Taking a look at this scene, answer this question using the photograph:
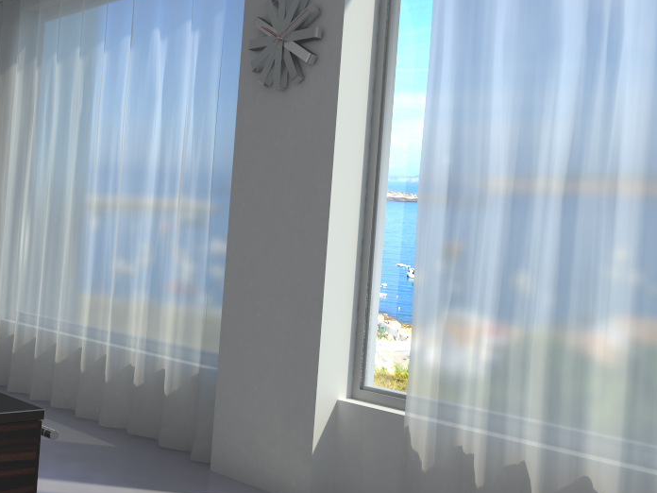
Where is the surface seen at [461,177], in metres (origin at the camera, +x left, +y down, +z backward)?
(-0.56, -0.29, -3.57)

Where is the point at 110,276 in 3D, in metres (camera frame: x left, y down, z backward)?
(1.43, 0.20, -5.49)

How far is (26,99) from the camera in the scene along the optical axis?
6.40 m

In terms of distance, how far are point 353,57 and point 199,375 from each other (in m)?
1.97

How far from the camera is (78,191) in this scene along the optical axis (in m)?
5.74

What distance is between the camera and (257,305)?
4.31 meters

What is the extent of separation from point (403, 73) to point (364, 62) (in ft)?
0.65

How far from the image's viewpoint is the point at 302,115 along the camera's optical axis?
164 inches

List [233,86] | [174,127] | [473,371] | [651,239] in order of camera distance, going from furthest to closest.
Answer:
[174,127], [233,86], [473,371], [651,239]

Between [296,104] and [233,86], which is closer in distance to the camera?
[296,104]

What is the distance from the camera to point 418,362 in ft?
12.0

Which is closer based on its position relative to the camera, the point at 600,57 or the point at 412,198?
the point at 600,57

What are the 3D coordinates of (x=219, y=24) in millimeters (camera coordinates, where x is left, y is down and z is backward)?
(632, -1288, -4843)

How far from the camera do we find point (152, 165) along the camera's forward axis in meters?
5.19

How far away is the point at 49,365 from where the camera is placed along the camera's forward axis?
5.94m

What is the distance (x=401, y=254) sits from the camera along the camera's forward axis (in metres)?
4.03

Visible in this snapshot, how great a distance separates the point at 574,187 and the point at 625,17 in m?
0.66

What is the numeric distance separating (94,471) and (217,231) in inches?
55.8

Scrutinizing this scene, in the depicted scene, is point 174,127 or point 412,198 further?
point 174,127

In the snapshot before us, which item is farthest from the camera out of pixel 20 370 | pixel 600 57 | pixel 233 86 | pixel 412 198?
pixel 20 370

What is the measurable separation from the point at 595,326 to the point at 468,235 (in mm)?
661

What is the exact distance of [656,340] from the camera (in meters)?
2.97

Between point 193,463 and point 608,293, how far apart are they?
2540 mm
